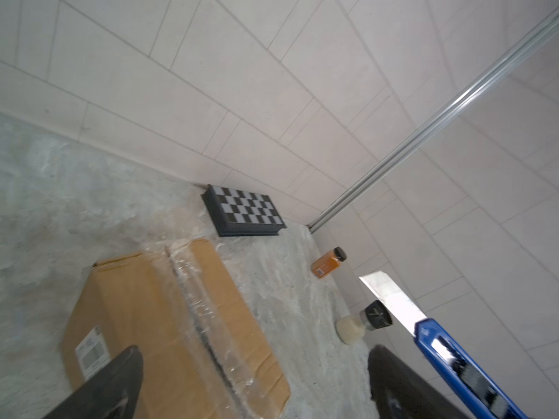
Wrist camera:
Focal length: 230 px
how much to nudge the hand left or right for the blue handle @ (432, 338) -> The left/right displacement of the blue handle relative to the tool tip is 13.8 cm right.
How big is the gap between the gripper tips and the box @ (159, 300)? -> From the fingertips, the distance to the box @ (159, 300) comes to 13.6 cm.
Would a 10 cm advance of the TCP along its approach vector fall short of the blue handle? -> No
